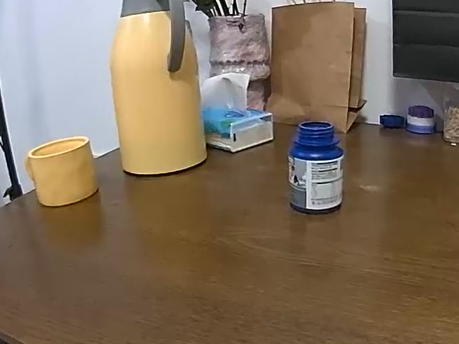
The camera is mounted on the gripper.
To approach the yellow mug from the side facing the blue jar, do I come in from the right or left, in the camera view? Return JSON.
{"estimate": "right"}
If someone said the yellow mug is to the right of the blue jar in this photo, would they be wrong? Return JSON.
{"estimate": "yes"}
